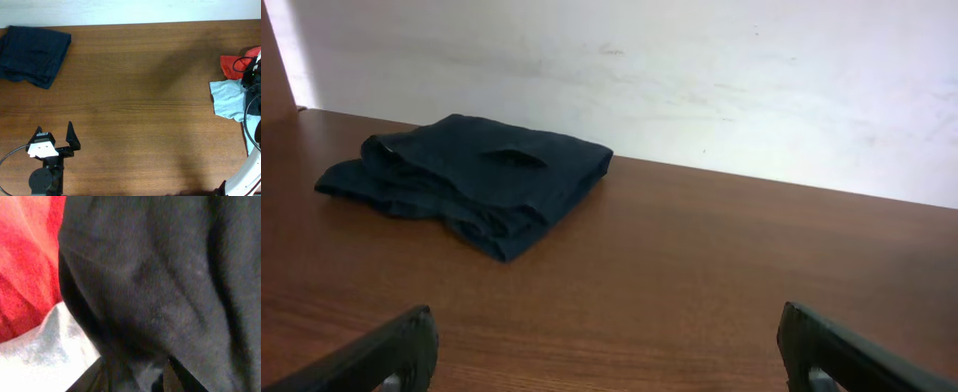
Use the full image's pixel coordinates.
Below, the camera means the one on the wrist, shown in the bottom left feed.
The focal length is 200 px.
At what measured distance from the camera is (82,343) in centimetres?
10.9

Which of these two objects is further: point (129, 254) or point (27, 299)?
point (27, 299)

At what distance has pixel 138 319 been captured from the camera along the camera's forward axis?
0.312 feet

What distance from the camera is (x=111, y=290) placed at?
0.313 ft

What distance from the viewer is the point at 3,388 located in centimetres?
11.4

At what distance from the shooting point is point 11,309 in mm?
112

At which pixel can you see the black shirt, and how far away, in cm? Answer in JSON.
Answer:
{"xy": [187, 277], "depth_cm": 8.7}

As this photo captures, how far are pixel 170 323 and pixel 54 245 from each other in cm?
7.2

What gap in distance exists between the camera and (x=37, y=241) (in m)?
0.106

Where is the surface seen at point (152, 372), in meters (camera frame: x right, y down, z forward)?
(0.012, 0.041, 0.102)

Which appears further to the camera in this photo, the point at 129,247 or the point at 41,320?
the point at 41,320

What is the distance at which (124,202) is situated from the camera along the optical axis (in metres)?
0.085

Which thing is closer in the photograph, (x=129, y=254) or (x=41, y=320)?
(x=129, y=254)

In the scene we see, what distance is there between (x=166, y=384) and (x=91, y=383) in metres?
0.044

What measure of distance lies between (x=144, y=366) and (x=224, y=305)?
0.050 meters

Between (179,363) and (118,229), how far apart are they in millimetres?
64

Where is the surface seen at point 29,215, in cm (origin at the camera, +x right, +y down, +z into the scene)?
(-5.1, -4.0, 10.1)

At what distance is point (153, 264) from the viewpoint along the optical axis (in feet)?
0.295
